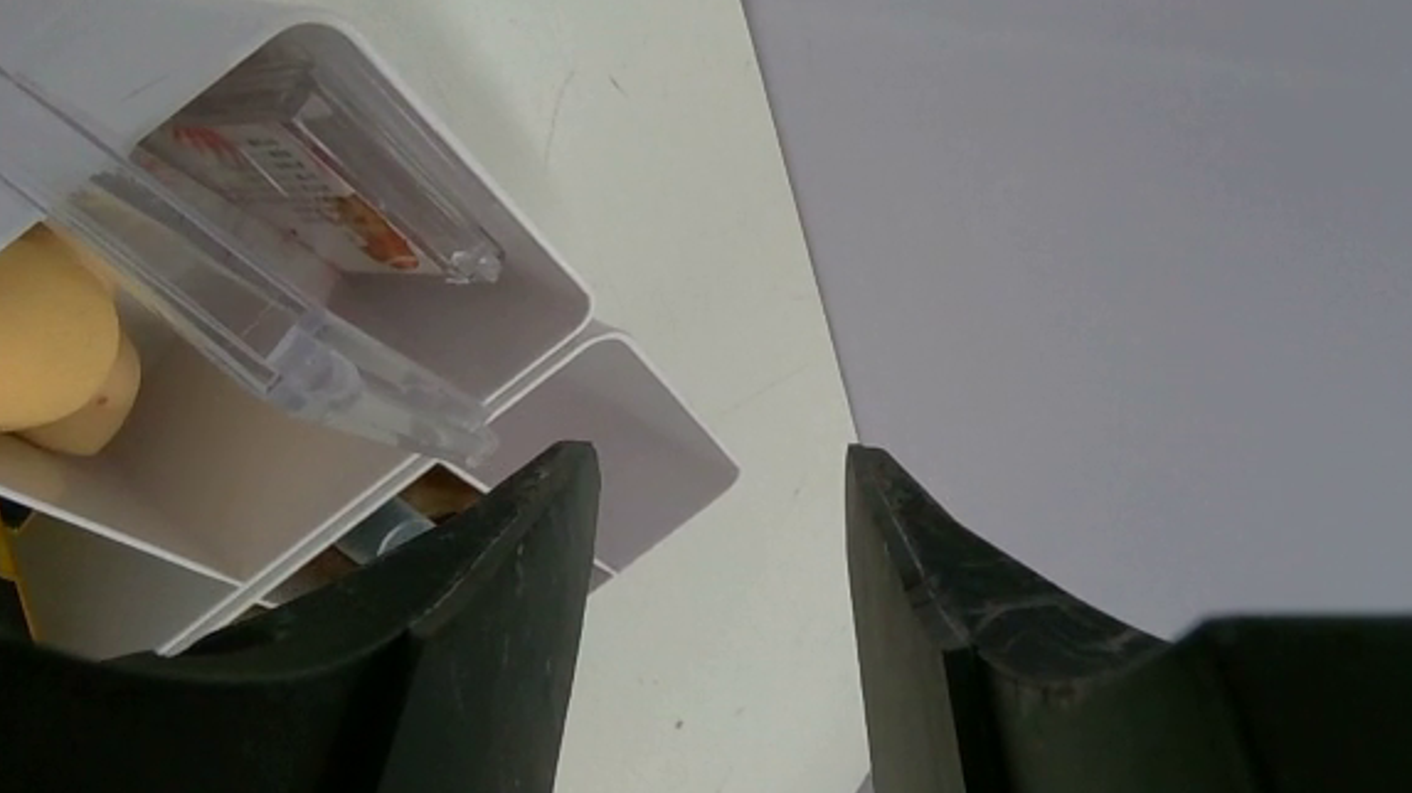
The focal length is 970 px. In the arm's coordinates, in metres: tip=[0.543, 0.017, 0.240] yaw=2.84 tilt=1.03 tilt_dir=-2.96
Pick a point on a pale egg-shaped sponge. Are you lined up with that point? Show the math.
Pale egg-shaped sponge: at (50, 321)
Spot straight below the gripper: (86, 209)
Offset right in the picture ≈ -0.037 m
Offset up in the picture ≈ 0.001 m
Picture right, in the arm's axes = (cos(yaw), sin(yaw)) = (cos(2.84), sin(2.84)) = (-0.955, 0.297)
Picture up, in the arm's axes = (-sin(yaw), cos(yaw)) = (-0.297, -0.955)
Move = offset right × picture right + offset up × picture up = -0.037 × (-0.955, 0.297) + 0.001 × (-0.297, -0.955) = (0.035, -0.012) m
New position = tip + move = (0.543, 0.017) + (0.035, -0.012) = (0.578, 0.005) m
Length of the move = √(0.035² + (-0.012)²) = 0.037 m
Lined up (within 0.02 m)? 0.037 ≥ 0.02, so no
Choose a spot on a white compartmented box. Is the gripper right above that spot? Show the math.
White compartmented box: at (161, 535)
Spot straight below the gripper: (86, 209)
Offset right in the picture ≈ -0.033 m (measured in the arm's xy plane; from this camera angle, the point appears right of the landing spot)
Offset up in the picture ≈ -0.053 m
Picture right, in the arm's axes = (cos(yaw), sin(yaw)) = (cos(2.84), sin(2.84)) = (-0.955, 0.297)
Picture up, in the arm's axes = (-sin(yaw), cos(yaw)) = (-0.297, -0.955)
Move = offset right × picture right + offset up × picture up = -0.033 × (-0.955, 0.297) + (-0.053) × (-0.297, -0.955) = (0.047, 0.041) m
New position = tip + move = (0.543, 0.017) + (0.047, 0.041) = (0.590, 0.058) m
Length of the move = √(0.047² + 0.041²) = 0.062 m
Lined up (within 0.02 m)? 0.062 ≥ 0.02, so no
